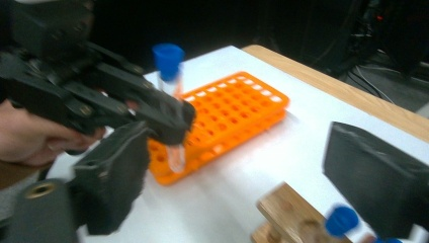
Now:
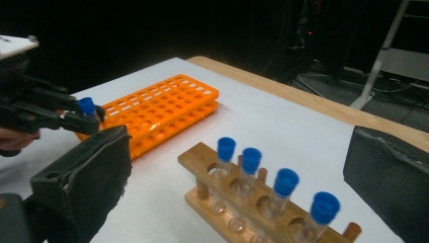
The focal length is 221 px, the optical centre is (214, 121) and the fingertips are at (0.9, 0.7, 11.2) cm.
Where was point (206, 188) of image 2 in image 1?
[280, 237]
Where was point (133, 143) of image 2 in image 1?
[192, 155]
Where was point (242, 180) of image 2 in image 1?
out of view
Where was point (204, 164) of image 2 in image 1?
[293, 219]
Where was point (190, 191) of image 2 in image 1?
[258, 230]
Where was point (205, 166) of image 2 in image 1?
[295, 224]
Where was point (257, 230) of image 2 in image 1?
out of view
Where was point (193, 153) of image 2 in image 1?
[278, 199]
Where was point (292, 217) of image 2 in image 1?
out of view
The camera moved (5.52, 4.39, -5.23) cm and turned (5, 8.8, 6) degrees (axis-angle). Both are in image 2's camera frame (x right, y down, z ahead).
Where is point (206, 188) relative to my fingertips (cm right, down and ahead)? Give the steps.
In image 1: (280, 237)
Lens distortion: small
Without the rotation = (280, 237) rotated by (-5, -8.8, -6) degrees = (259, 252)
Disparity in y = 252 − 188 = 64 px
Pixels from centre = 252 − 121 = 131 px
Depth = (focal length × move down − pixels from centre × move ahead) / disparity = (221 × 4.39 − 131 × (-5.23)) / 64 = (970.19 − (-685.13)) / 64 = 1655.32 / 64 = 25.9 cm
Right of the camera ≈ -0.9 cm
Down from the camera ≈ 8.0 cm
From the fingertips = (right, down, depth) − fingertips = (-0.9, 8.0, 25.9) − (0.9, 0.7, 11.2) = (-1.8, 7.3, 14.7) cm
Between the fingers? no
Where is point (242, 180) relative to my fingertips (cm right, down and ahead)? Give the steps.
In image 1: out of view, so can't triangulate
Depth by eye ≈ 19.5 cm
Right of the camera = (x − centre x) × depth / focal length = (242 − 214) × 19.5 / 221 = 2.5 cm
Down from the camera = (y − centre y) × depth / focal length = (180 − 121) × 19.5 / 221 = 5.2 cm
From the fingertips = (right, down, depth) − fingertips = (2.5, 5.2, 19.5) − (0.9, 0.7, 11.2) = (1.6, 4.5, 8.3) cm
Between the fingers? no
